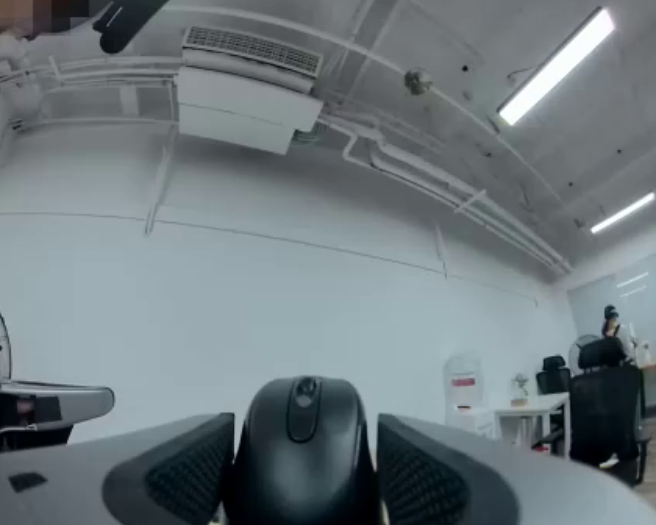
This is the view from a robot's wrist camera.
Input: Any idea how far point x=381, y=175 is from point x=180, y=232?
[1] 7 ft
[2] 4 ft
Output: [1] 7 ft
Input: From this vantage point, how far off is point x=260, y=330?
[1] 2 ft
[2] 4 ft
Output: [2] 4 ft
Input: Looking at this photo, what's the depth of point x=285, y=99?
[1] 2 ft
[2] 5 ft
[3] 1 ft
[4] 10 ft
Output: [2] 5 ft
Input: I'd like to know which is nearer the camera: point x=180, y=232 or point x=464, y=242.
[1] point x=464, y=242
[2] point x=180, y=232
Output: [2] point x=180, y=232
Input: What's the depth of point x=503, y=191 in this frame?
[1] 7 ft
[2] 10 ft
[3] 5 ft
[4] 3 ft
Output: [2] 10 ft
